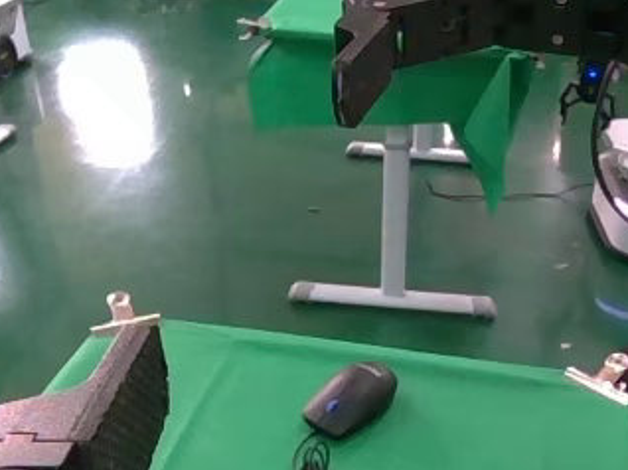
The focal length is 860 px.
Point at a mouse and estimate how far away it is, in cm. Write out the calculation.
Position in the image: (350, 401)
Endpoints: (317, 434), (386, 366)
Span in pixels = √((386 - 317)² + (434 - 366)²) = 97 px
Physical span ≈ 9.8 cm
Distance from the camera = focal length · physical span / span in pixels = 860 · 9.8 / 97 = 86.9 cm
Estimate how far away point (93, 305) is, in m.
2.321
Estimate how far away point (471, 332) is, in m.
2.286
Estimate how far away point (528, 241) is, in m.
2.705
